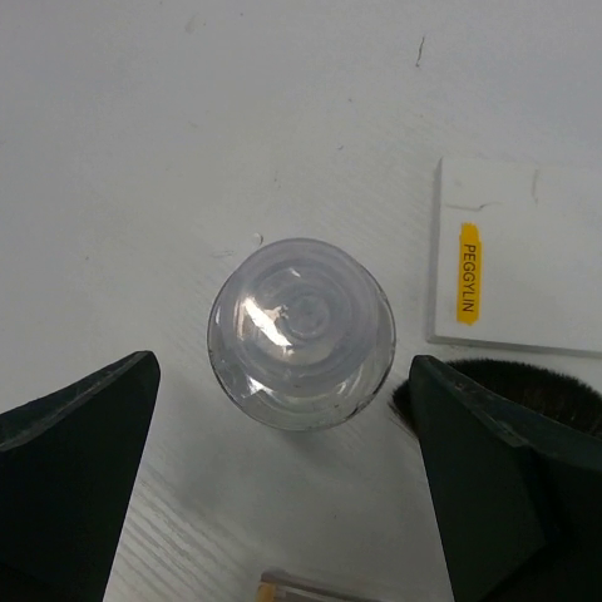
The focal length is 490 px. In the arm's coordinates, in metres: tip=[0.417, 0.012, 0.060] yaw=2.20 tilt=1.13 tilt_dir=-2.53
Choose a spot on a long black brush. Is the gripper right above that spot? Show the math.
Long black brush: at (558, 395)
Spot straight below the gripper: (282, 365)
Gap right in the image ≈ 0.101 m
Gap up in the image ≈ -0.006 m
Image right, in the arm's axes = (cos(yaw), sin(yaw)) = (cos(2.20), sin(2.20)) = (-0.589, 0.808)
Image up, in the arm's axes = (-sin(yaw), cos(yaw)) = (-0.808, -0.589)
Move = gap right × image right + gap up × image up = 0.101 × (-0.589, 0.808) + (-0.006) × (-0.808, -0.589) = (-0.055, 0.085) m
Target = tip + move = (0.417, 0.012) + (-0.055, 0.085) = (0.362, 0.097) m
Length of the move = √((-0.055)² + 0.085²) = 0.101 m
Lined up (within 0.02 m)? 0.101 ≥ 0.02, so no
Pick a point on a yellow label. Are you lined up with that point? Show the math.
Yellow label: at (469, 294)
Spot straight below the gripper: (282, 365)
Gap right in the image ≈ 0.070 m
Gap up in the image ≈ 0.032 m
Image right, in the arm's axes = (cos(yaw), sin(yaw)) = (cos(2.20), sin(2.20)) = (-0.589, 0.808)
Image up, in the arm's axes = (-sin(yaw), cos(yaw)) = (-0.808, -0.589)
Move = gap right × image right + gap up × image up = 0.070 × (-0.589, 0.808) + 0.032 × (-0.808, -0.589) = (-0.067, 0.038) m
Target = tip + move = (0.417, 0.012) + (-0.067, 0.038) = (0.350, 0.050) m
Length of the move = √((-0.067)² + 0.038²) = 0.077 m
Lined up (within 0.02 m)? 0.077 ≥ 0.02, so no
